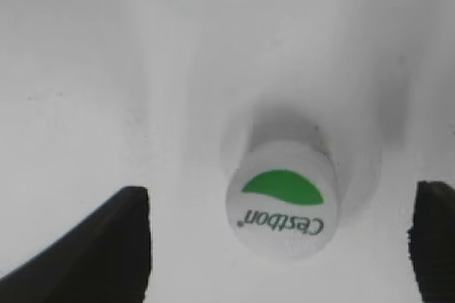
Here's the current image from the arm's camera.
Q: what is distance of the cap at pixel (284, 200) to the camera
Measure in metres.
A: 0.127
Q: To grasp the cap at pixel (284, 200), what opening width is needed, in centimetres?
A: 2.9
